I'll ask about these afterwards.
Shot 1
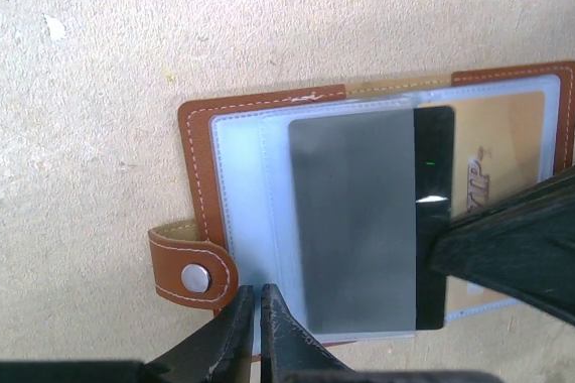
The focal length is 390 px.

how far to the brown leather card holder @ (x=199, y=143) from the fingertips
6 centimeters
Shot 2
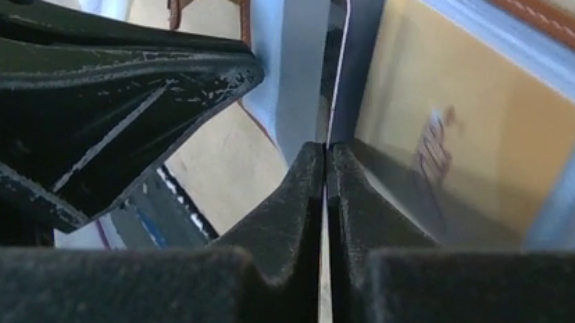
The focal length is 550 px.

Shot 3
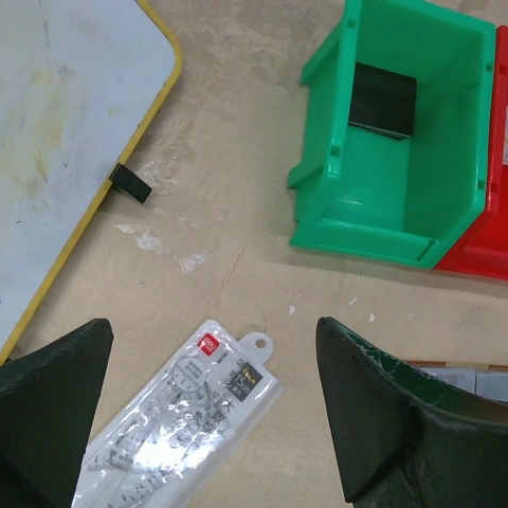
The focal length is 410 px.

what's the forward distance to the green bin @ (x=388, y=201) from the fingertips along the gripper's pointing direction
19 centimeters
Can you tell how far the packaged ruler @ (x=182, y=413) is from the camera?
30 centimeters
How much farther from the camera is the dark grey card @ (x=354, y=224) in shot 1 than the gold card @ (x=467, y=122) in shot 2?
2 centimeters
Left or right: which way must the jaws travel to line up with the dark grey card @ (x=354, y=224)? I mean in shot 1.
right
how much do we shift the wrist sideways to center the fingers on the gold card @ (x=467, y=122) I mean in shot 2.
3 centimeters to the right
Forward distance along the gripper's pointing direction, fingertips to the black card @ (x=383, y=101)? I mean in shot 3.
25 centimeters
